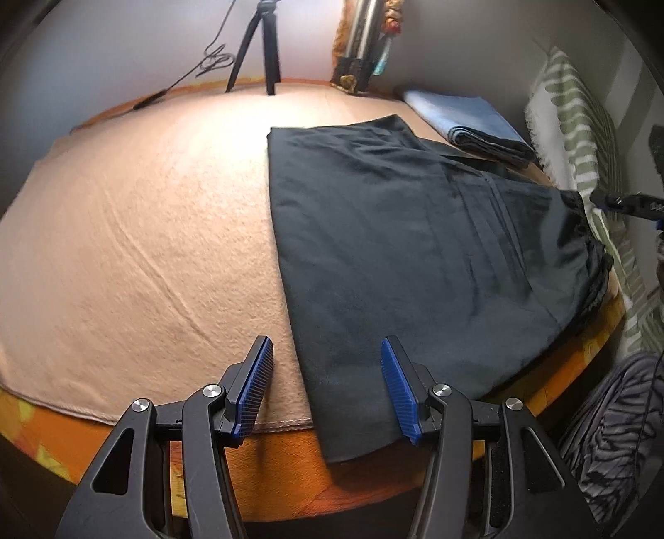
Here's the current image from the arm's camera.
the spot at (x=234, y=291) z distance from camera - 126 mm
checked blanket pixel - not in frame
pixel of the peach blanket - (x=145, y=249)
